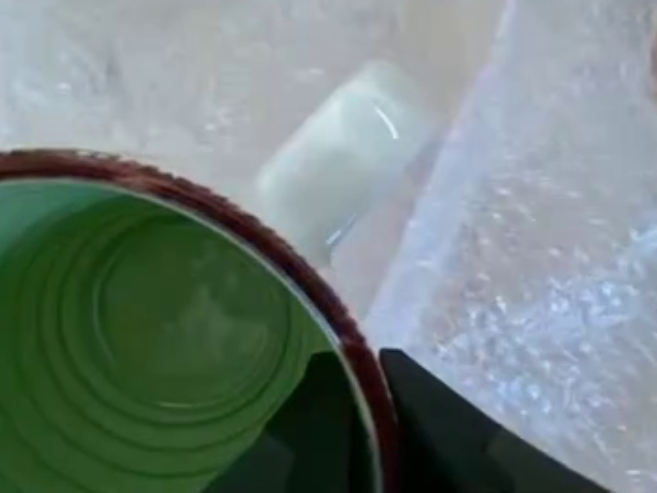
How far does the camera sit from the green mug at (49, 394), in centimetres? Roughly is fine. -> 12
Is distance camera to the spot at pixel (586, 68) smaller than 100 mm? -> no
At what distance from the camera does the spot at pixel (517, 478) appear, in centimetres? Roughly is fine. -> 6
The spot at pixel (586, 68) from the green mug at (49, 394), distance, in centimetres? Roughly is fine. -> 24
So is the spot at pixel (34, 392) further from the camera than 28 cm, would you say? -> no
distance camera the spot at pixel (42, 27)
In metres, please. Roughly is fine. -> 0.28
